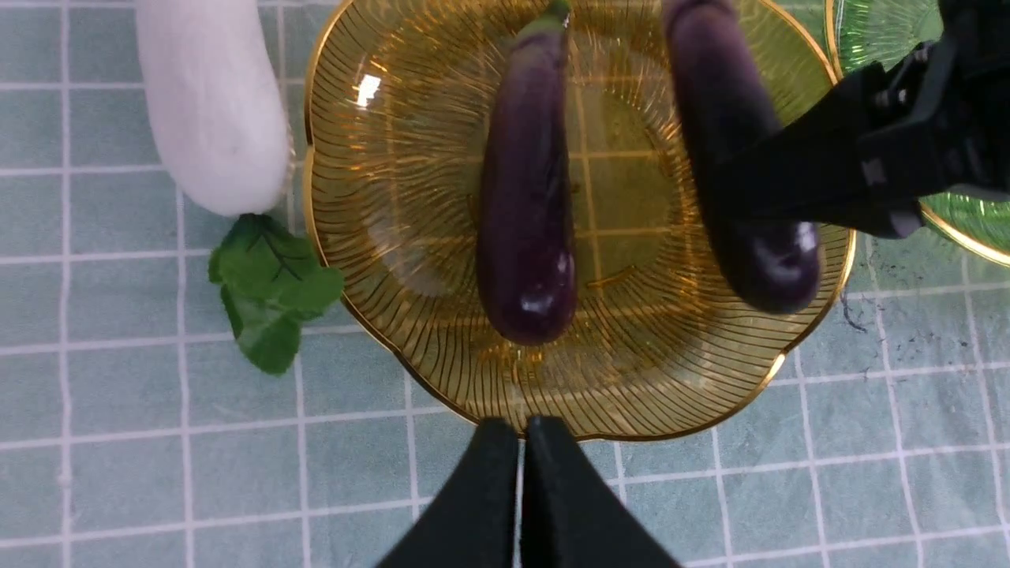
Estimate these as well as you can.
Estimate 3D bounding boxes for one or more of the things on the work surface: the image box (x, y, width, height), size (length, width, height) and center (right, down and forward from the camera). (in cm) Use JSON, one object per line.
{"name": "green leaf", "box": [220, 286, 81, 90], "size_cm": [3.6, 2.4, 3.7], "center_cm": [-10.4, 2.2, 30.3]}
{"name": "green leaf", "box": [213, 215, 131, 105], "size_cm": [5.6, 3.3, 4.8], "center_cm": [-9.4, -0.4, 30.3]}

